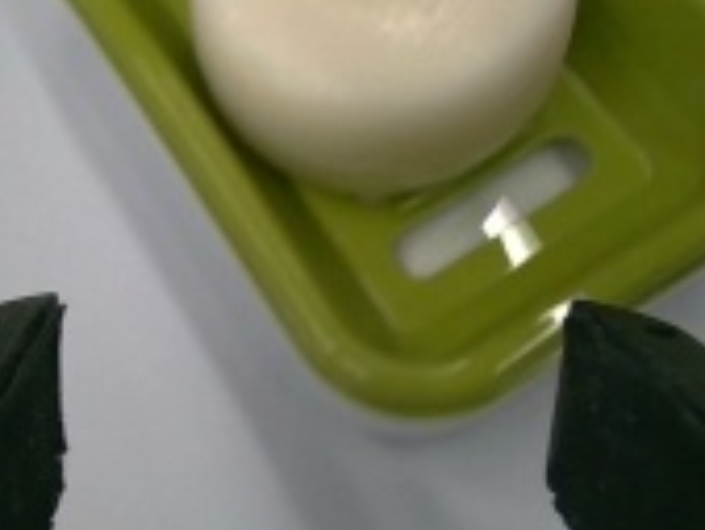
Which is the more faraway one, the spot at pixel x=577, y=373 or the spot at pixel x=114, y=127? the spot at pixel x=114, y=127
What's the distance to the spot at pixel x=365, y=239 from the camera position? 6.9 in
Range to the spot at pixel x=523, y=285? 6.8 in
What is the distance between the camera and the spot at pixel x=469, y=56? 5.8 in
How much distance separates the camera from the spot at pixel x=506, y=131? 6.3 in
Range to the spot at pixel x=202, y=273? 7.1 in
